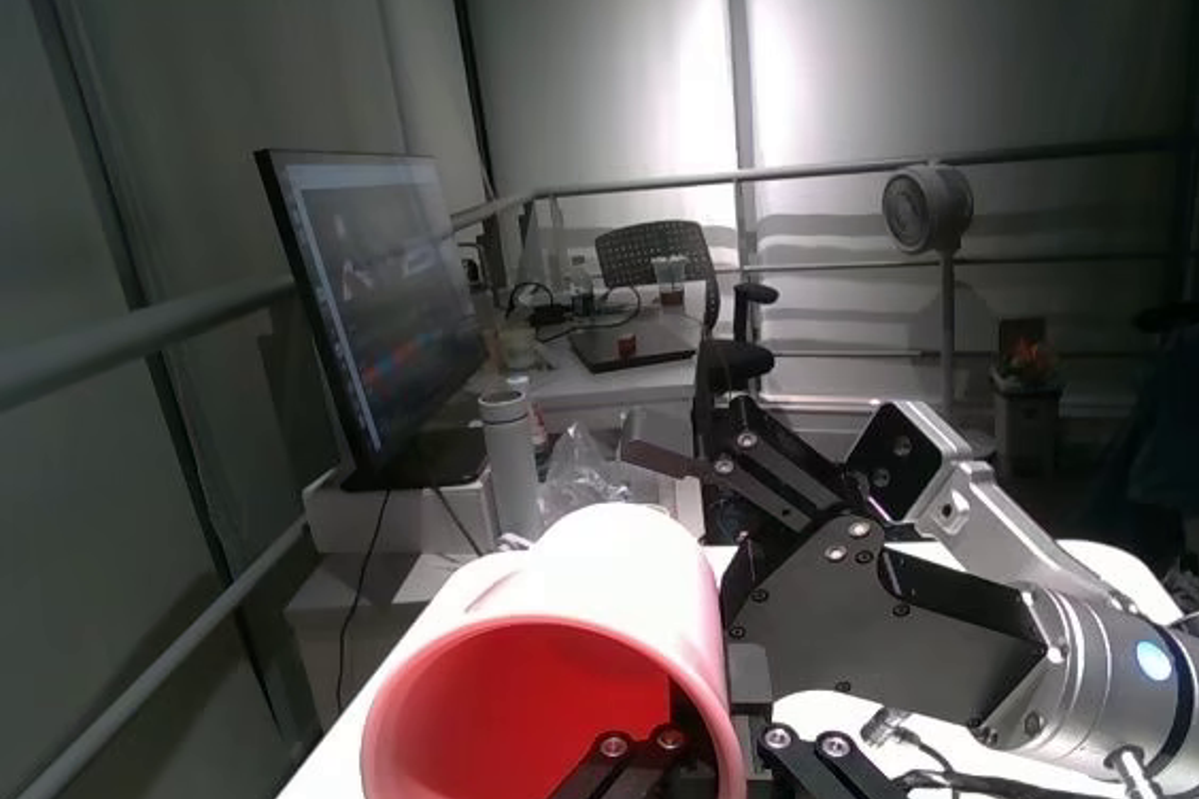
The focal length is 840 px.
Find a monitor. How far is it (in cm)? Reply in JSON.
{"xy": [362, 222], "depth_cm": 108.7}
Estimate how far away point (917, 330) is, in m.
3.283
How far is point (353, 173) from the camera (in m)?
1.102
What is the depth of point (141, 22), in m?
1.301
